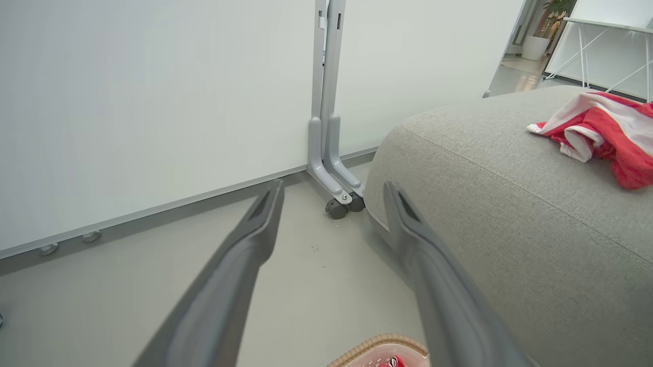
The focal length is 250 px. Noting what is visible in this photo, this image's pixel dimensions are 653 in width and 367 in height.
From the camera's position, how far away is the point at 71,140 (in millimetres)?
436

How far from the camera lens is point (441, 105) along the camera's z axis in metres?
1.06

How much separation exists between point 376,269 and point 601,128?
0.48 m

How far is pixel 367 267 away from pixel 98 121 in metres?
0.64

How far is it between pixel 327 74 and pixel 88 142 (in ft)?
1.81

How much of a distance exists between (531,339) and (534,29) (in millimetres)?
5087

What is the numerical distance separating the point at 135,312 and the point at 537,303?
0.69m

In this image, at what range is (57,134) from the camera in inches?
16.55

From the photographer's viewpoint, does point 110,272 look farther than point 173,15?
Yes

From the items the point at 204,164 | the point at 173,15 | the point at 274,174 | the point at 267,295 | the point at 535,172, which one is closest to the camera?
the point at 535,172

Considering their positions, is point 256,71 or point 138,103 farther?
point 256,71

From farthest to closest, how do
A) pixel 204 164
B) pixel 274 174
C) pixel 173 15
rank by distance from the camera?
pixel 274 174 > pixel 204 164 > pixel 173 15

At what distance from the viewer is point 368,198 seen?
586 mm

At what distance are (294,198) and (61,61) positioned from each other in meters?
0.58

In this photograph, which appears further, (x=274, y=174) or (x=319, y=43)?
(x=274, y=174)

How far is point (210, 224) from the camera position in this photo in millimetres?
666

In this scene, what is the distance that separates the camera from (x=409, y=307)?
525 mm

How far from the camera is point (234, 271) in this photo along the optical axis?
0.222 ft

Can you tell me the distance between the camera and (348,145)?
869 millimetres

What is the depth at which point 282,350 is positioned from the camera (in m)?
0.44

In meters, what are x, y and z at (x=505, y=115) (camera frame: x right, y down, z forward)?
(0.362, -0.120, 0.491)

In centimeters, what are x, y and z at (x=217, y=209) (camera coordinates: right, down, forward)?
(-31.2, 10.0, 70.8)

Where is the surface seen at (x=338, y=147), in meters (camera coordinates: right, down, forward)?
(0.044, -0.095, 0.848)
